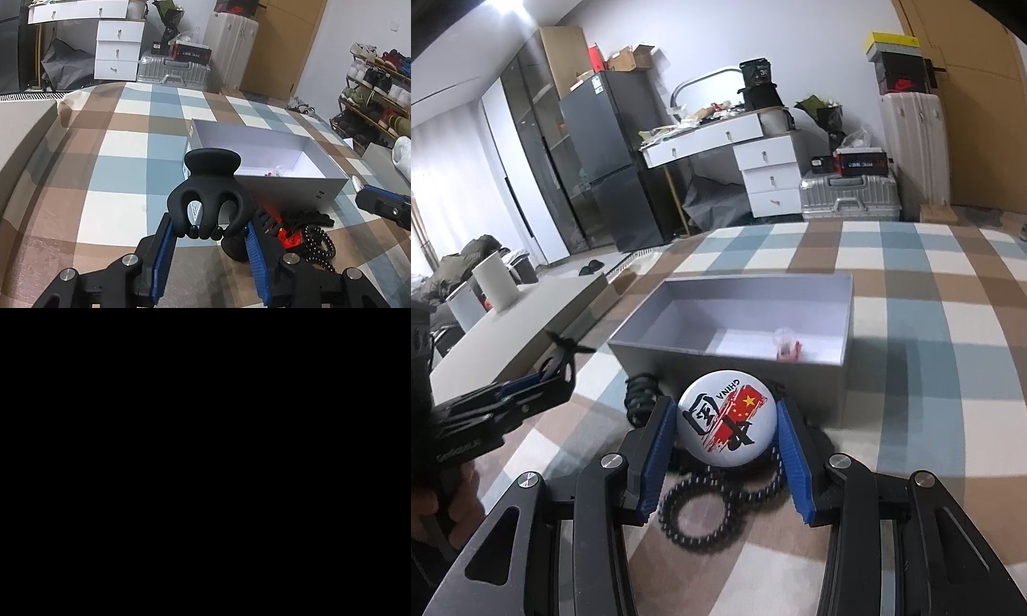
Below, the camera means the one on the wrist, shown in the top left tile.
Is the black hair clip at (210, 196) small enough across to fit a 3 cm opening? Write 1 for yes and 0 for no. 0
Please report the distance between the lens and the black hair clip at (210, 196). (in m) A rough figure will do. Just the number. 0.11
